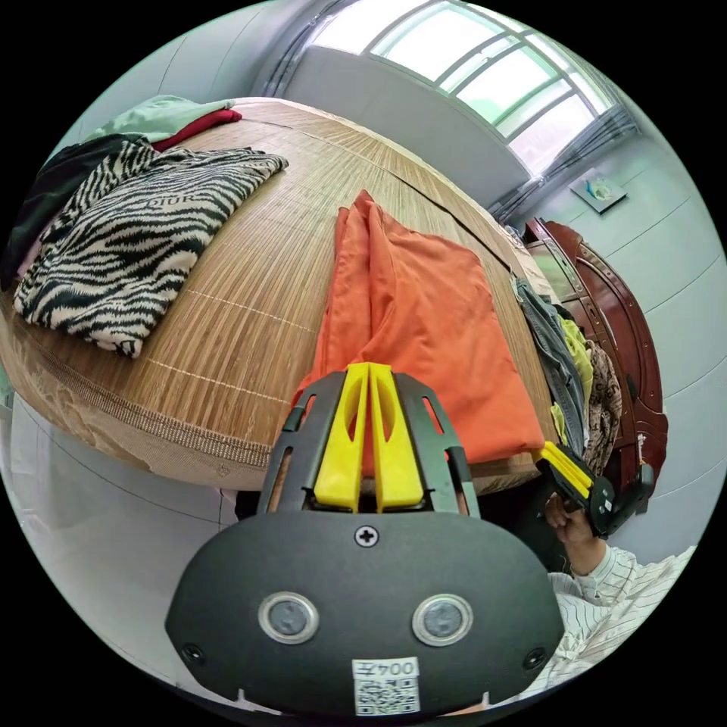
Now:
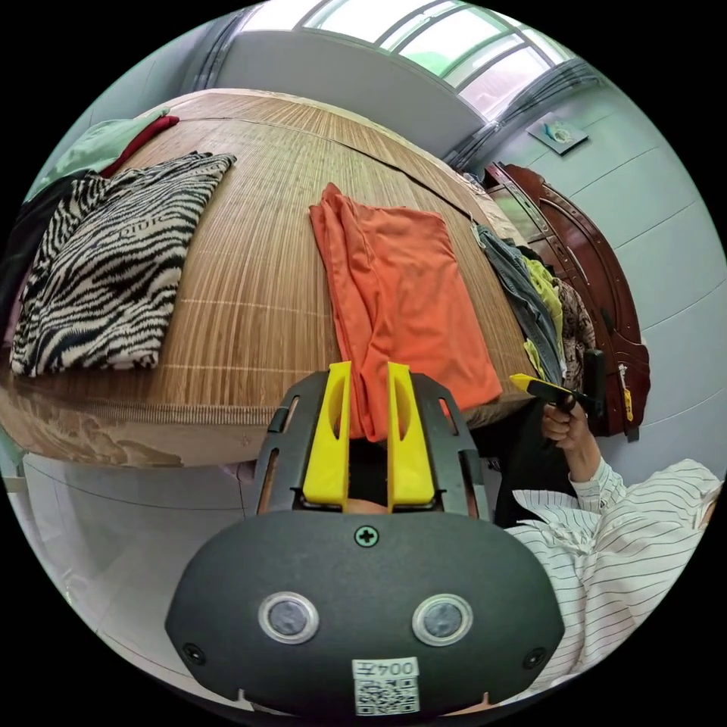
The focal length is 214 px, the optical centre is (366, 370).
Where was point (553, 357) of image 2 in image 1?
[578, 424]
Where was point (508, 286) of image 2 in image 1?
[542, 345]
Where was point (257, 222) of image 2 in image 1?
[294, 228]
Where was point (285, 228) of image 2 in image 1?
[322, 241]
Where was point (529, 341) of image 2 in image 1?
[557, 405]
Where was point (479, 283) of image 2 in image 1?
[515, 338]
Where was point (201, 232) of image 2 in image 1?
[233, 225]
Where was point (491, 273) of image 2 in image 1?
[526, 329]
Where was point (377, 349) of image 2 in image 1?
hidden
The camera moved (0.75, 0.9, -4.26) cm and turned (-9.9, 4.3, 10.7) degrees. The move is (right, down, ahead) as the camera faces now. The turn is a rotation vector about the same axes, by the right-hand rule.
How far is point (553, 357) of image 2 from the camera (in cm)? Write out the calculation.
Same point in image 1: (578, 424)
Lens distortion: too large to triangulate
Depth by eye ≈ 55.4 cm
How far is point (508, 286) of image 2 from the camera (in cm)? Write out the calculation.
Same point in image 1: (542, 345)
Lens distortion: too large to triangulate
Depth by eye ≈ 59.7 cm
